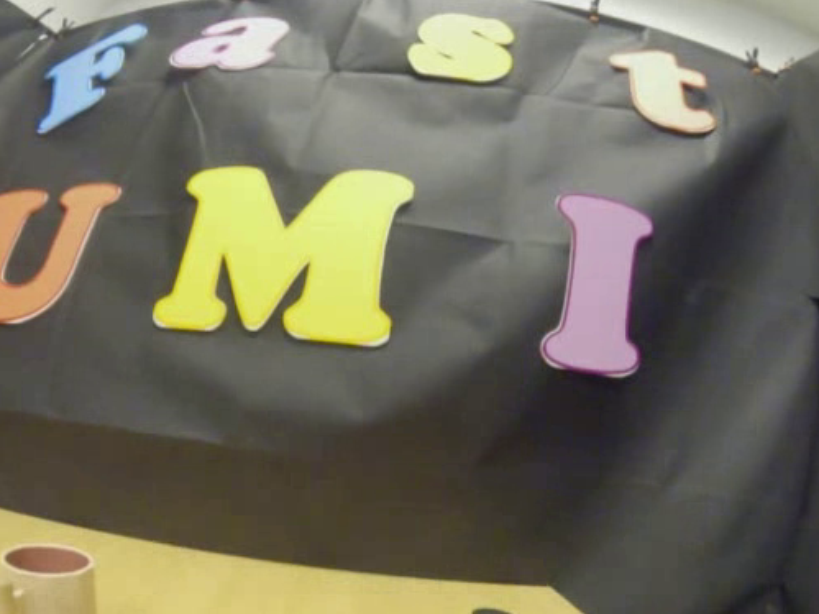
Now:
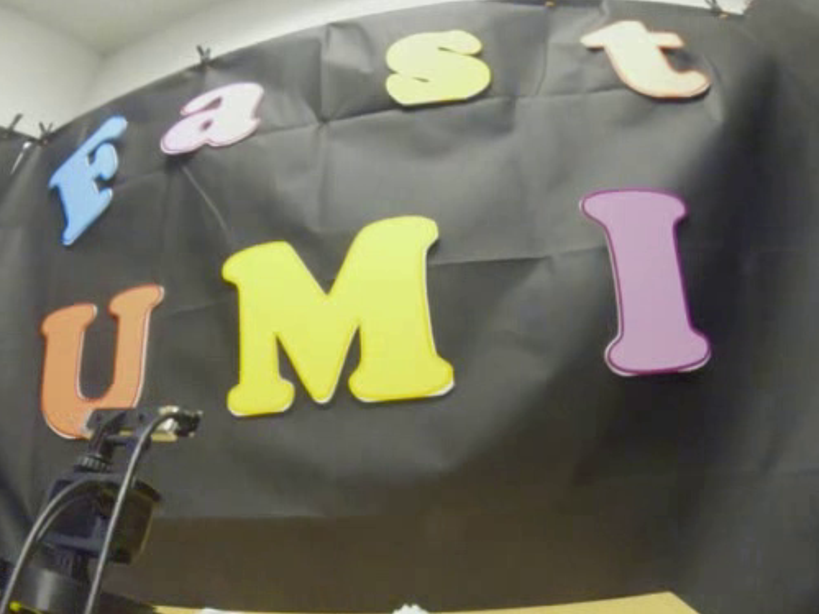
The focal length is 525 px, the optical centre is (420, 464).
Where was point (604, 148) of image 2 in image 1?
[593, 157]
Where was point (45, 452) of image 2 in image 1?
out of view
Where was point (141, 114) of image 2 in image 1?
[163, 27]
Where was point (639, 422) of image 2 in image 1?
[555, 415]
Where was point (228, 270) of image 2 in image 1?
[194, 184]
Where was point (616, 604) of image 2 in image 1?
[499, 589]
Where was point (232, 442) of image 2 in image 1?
[146, 352]
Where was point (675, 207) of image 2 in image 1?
[643, 226]
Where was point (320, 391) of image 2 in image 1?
[252, 318]
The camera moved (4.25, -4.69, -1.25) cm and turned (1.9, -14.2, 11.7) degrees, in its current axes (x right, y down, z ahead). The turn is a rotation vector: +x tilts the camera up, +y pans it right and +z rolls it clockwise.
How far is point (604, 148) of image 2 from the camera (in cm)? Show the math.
In image 1: (593, 157)
Lens distortion: too large to triangulate
Estimated depth ≈ 63.2 cm
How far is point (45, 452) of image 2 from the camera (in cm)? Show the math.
In image 1: out of view, so can't triangulate
Estimated depth ≈ 84.2 cm
